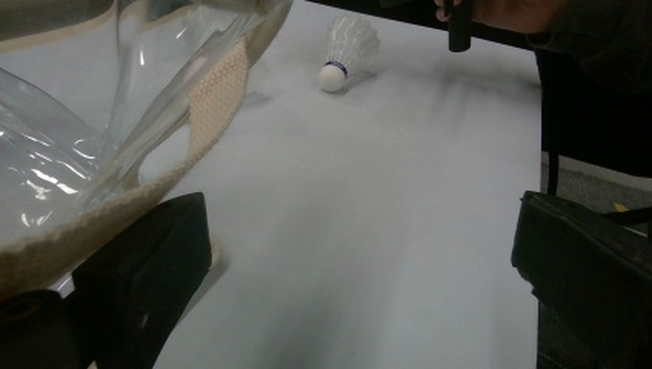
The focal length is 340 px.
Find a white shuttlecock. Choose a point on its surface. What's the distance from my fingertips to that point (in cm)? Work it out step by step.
Where the fingertips would meet: pixel (354, 207), depth ≈ 11.4 cm
White shuttlecock: pixel (354, 42), depth ≈ 33.5 cm
Ahead = object depth - fingertip depth = 33.5 - 11.4 = 22.1 cm
Right of the fingertips ≈ 1.9 cm
Down from the fingertips ≈ -15.1 cm
Distance = √(ahead² + right² + down²) = √(22.1² + 1.9² + (-15.1)²) = 26.8 cm
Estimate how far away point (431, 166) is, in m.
0.256
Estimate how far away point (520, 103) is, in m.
0.355
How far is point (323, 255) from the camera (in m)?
0.184
